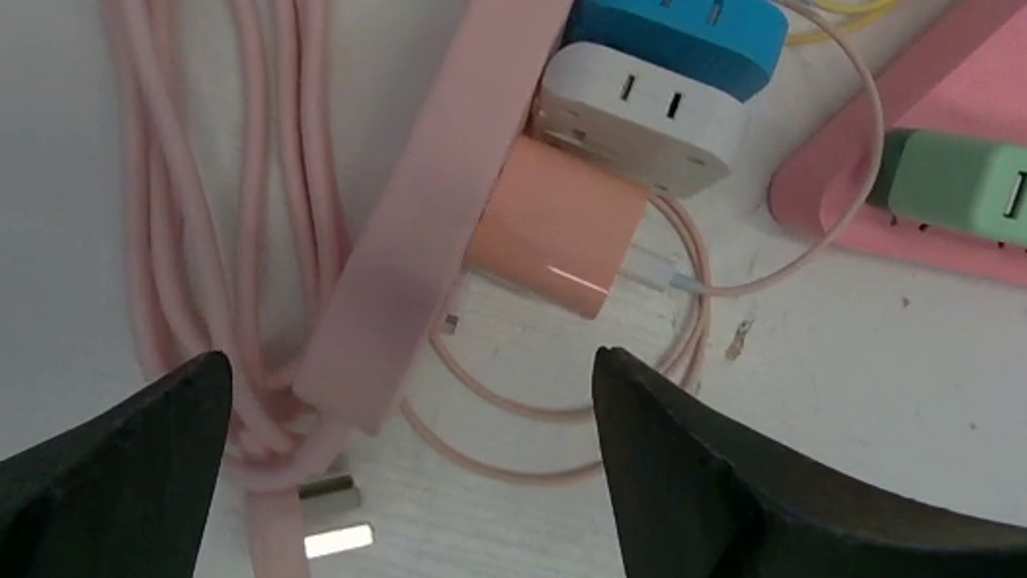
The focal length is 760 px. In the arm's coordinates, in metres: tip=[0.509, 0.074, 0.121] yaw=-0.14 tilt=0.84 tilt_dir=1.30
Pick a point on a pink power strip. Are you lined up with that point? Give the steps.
Pink power strip: at (393, 289)
Spot straight below the gripper: (393, 324)
Gap right in the picture ≈ 0.001 m
Gap up in the picture ≈ 0.009 m
Picture right, in the arm's axes = (cos(yaw), sin(yaw)) = (cos(-0.14), sin(-0.14)) = (0.990, -0.140)
Picture up, in the arm's axes = (-sin(yaw), cos(yaw)) = (0.140, 0.990)
Move = gap right * picture right + gap up * picture up = 0.001 * (0.990, -0.140) + 0.009 * (0.140, 0.990) = (0.002, 0.009) m
Target = tip + move = (0.509, 0.074) + (0.002, 0.009) = (0.511, 0.083) m
Distance to move = sqrt(0.002^2 + 0.009^2) = 0.009 m
Lined up (within 0.02 m)? 0.009 < 0.02, so yes
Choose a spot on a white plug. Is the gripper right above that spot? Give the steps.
White plug: at (666, 129)
Spot straight below the gripper: (393, 324)
Gap right in the picture ≈ 0.068 m
Gap up in the picture ≈ 0.051 m
Picture right, in the arm's axes = (cos(yaw), sin(yaw)) = (cos(-0.14), sin(-0.14)) = (0.990, -0.140)
Picture up, in the arm's axes = (-sin(yaw), cos(yaw)) = (0.140, 0.990)
Move = gap right * picture right + gap up * picture up = 0.068 * (0.990, -0.140) + 0.051 * (0.140, 0.990) = (0.074, 0.041) m
Target = tip + move = (0.509, 0.074) + (0.074, 0.041) = (0.583, 0.115) m
Distance to move = sqrt(0.074^2 + 0.041^2) = 0.085 m
Lined up (within 0.02 m)? 0.085 >= 0.02, so no
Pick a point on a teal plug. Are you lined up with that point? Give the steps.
Teal plug: at (986, 188)
Spot straight below the gripper: (393, 324)
Gap right in the picture ≈ 0.155 m
Gap up in the picture ≈ 0.037 m
Picture right, in the arm's axes = (cos(yaw), sin(yaw)) = (cos(-0.14), sin(-0.14)) = (0.990, -0.140)
Picture up, in the arm's axes = (-sin(yaw), cos(yaw)) = (0.140, 0.990)
Move = gap right * picture right + gap up * picture up = 0.155 * (0.990, -0.140) + 0.037 * (0.140, 0.990) = (0.159, 0.015) m
Target = tip + move = (0.509, 0.074) + (0.159, 0.015) = (0.668, 0.089) m
Distance to move = sqrt(0.159^2 + 0.015^2) = 0.160 m
Lined up (within 0.02 m)? 0.160 >= 0.02, so no
